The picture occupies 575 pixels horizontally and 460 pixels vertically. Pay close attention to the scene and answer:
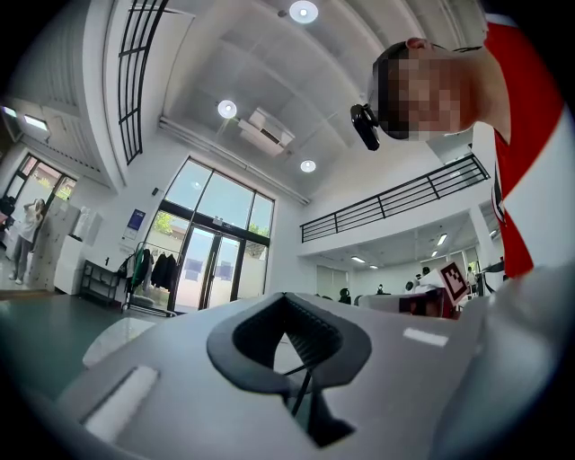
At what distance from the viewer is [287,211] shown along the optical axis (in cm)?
547.3

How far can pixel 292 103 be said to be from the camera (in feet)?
11.275

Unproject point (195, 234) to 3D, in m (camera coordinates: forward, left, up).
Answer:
(3.243, 2.406, -0.195)

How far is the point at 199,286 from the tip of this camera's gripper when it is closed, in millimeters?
3870

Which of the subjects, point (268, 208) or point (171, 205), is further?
point (268, 208)

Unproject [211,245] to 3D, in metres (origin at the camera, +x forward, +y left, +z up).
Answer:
(3.474, 2.045, -0.500)

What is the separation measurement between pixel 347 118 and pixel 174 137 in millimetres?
5678

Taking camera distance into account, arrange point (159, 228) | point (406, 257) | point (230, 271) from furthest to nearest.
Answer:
point (406, 257), point (230, 271), point (159, 228)

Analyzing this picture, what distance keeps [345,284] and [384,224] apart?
17.561 ft

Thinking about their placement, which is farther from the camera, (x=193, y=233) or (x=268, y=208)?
(x=268, y=208)

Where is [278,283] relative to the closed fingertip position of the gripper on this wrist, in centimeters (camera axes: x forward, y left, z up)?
(416.1, 25.5, -178.4)

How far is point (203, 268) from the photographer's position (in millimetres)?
3161

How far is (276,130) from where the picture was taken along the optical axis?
11.045 ft

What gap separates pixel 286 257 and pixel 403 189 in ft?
14.222

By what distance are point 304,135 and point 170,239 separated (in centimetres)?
531.1

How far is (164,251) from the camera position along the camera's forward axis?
8.219 ft

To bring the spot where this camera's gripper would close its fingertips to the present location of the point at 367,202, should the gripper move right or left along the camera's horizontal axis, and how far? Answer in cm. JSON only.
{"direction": "right", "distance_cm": 254.9}

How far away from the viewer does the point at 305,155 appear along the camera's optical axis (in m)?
5.042

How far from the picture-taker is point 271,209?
538.6cm

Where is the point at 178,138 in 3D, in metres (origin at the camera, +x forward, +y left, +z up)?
(3.121, 3.341, 2.778)

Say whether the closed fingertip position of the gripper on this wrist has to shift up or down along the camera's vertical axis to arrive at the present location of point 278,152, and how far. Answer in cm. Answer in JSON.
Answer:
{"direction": "up", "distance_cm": 255.4}

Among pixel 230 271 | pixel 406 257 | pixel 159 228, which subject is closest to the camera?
pixel 159 228

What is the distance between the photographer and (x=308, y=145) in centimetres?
466.7

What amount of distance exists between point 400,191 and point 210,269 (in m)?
5.671

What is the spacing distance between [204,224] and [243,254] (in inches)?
57.79

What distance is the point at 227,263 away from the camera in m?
3.636

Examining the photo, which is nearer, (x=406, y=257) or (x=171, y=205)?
(x=171, y=205)
